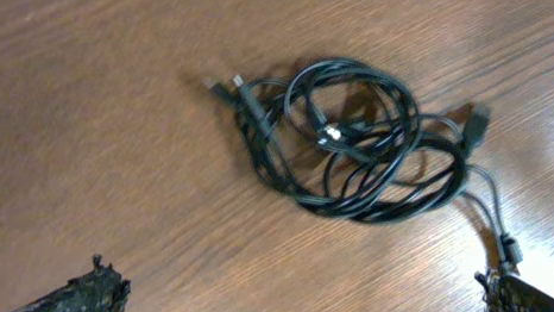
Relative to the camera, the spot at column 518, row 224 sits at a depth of 26.3cm.
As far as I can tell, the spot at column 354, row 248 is 25.8cm from the camera.
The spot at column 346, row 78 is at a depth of 25.2cm.
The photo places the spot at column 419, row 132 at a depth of 24.0cm.
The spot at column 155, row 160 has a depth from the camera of 25.3cm.
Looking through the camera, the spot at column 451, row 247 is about 26.1cm away.
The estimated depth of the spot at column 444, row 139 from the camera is 25.1cm.
